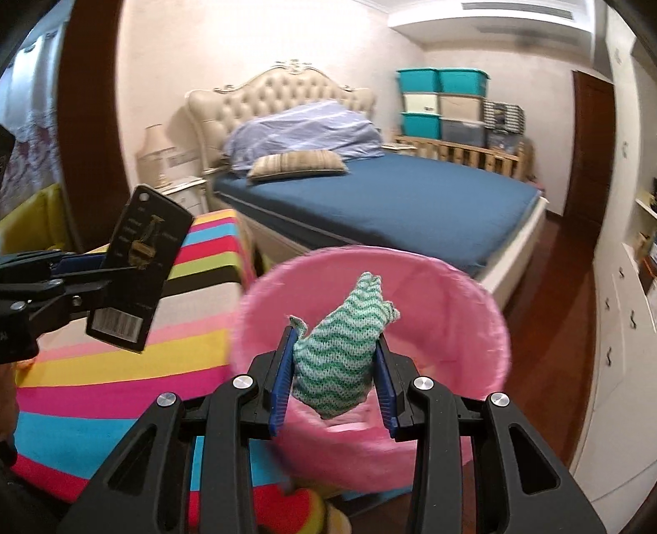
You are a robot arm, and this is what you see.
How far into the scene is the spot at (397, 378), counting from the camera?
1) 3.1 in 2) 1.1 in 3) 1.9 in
1
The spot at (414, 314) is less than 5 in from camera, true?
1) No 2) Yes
1
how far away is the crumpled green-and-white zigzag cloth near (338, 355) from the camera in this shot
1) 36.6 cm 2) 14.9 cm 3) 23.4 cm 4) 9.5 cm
4
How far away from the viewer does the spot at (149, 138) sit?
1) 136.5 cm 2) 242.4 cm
1
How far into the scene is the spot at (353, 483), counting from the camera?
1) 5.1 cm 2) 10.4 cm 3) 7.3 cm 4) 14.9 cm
2
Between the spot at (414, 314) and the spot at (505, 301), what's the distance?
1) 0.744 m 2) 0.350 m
1
